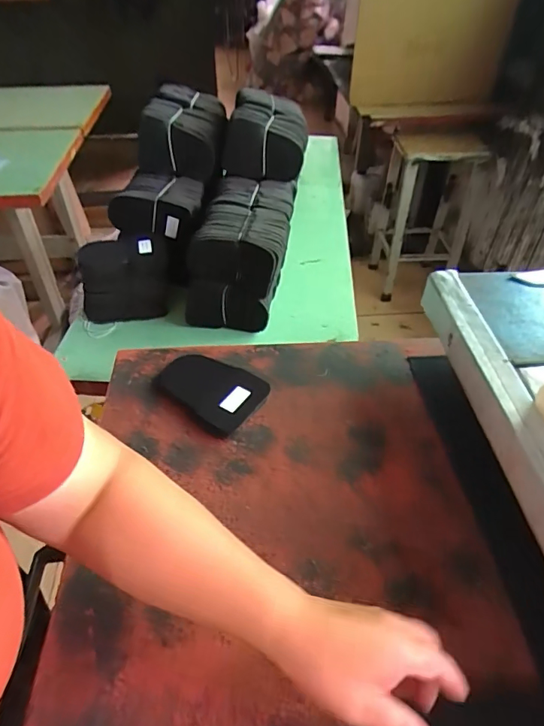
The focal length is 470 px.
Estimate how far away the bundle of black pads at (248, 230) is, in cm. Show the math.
Opposite edges: (295, 181), (259, 299)
True size ≈ 22.5 cm
Size in pixels = sqrt((295 - 259)^2 + (299 - 181)^2) = 123 px
Distance from the camera = focal length * true size / size in pixels = 470 * 22.5 / 123 = 86.0 cm
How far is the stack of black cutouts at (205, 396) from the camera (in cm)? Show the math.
Opposite edges: (176, 358), (249, 417)
True size ≈ 12.8 cm
Size in pixels = sqrt((249 - 176)^2 + (417 - 358)^2) = 94 px
Distance from the camera = focal length * true size / size in pixels = 470 * 12.8 / 94 = 64.0 cm
